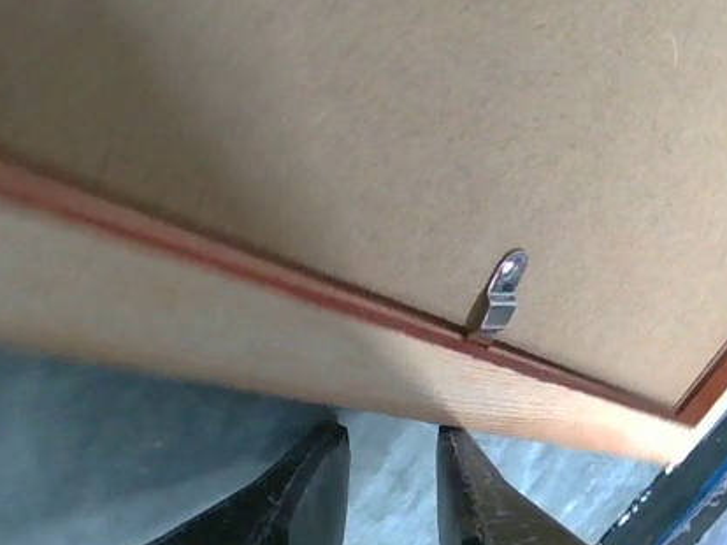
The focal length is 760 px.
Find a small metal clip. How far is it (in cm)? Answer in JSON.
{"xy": [494, 310], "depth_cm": 15.0}
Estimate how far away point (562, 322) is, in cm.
16.7
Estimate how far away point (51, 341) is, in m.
0.092
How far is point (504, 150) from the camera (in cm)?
12.3
